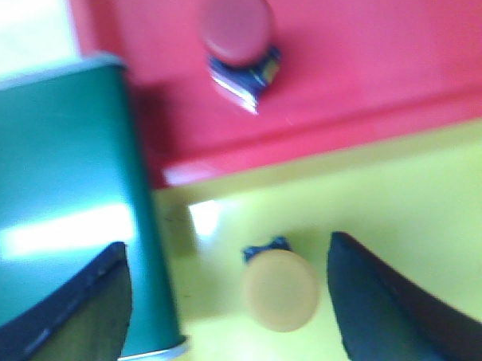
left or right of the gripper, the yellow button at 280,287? Right.
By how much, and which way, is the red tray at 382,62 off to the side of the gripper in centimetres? 10.2 cm to the right.
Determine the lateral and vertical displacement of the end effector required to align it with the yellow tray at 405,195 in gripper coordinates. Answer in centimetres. 11.6 cm to the right; 4.3 cm down.
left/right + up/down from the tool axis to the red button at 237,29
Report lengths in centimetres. 0.2 cm to the right; 6.3 cm up.
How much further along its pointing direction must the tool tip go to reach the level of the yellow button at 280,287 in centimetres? 5.8 cm.
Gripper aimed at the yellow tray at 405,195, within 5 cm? No.
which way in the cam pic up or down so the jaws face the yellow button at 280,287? Down.
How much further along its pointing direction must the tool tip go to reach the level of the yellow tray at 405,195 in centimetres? 14.0 cm.
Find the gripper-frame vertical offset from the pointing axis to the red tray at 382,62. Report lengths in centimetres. 3.9 cm up.
